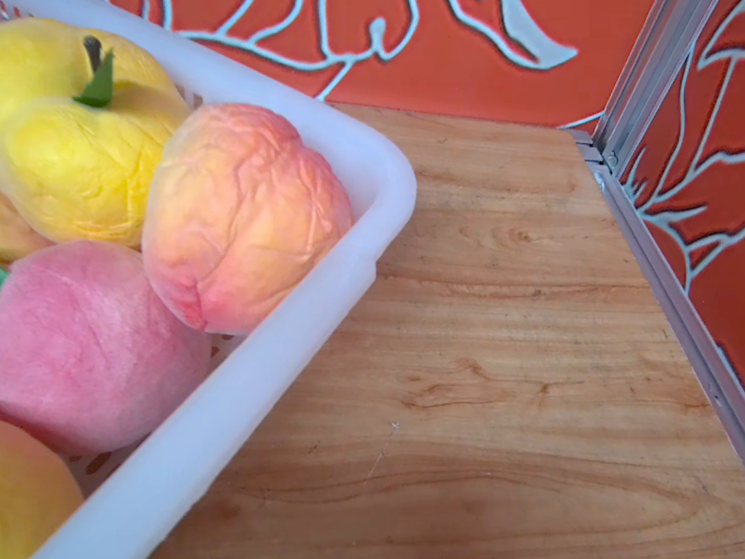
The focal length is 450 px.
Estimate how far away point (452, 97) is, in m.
0.446
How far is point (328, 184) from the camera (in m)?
0.157
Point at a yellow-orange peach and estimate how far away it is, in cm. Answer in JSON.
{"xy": [250, 205], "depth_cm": 14.1}
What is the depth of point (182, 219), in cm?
13.9
